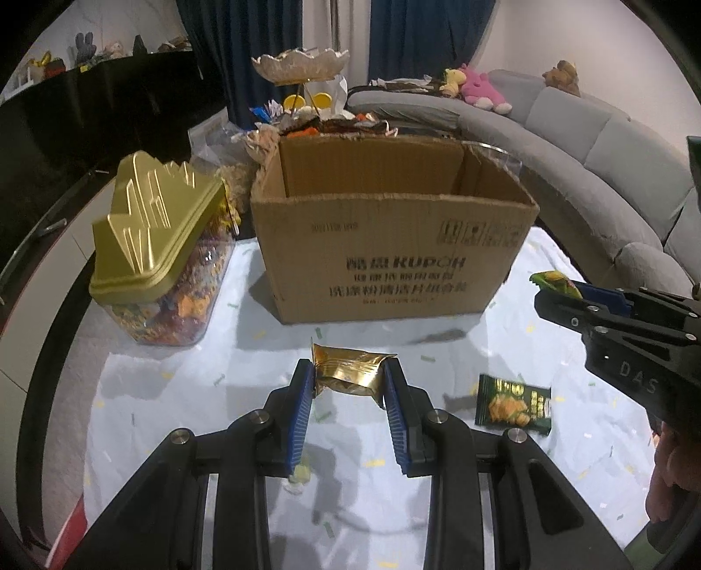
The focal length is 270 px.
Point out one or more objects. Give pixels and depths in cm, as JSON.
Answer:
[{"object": "gold snack packet", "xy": [348, 371], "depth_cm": 10.9}]

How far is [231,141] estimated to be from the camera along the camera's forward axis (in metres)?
0.437

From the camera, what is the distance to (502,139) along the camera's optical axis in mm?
1045

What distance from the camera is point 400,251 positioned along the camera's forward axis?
0.677 ft

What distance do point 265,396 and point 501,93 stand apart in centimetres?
263.9

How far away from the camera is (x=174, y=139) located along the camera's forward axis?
1.301 m

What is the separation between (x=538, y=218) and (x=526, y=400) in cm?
116.8

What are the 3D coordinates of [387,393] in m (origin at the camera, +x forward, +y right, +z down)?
(0.100, 0.016, 0.037)

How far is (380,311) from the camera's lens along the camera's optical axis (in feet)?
0.885

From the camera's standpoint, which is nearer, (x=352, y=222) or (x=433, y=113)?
(x=352, y=222)

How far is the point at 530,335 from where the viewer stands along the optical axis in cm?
26.7

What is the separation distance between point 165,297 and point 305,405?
205 millimetres

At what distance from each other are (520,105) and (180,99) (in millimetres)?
2482

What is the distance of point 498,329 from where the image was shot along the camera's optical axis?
0.275 m

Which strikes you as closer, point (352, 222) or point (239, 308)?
point (352, 222)

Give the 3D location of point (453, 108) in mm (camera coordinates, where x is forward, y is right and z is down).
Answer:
(1423, 733, -1307)

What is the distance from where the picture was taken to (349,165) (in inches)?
11.24

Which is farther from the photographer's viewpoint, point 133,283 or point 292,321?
point 292,321
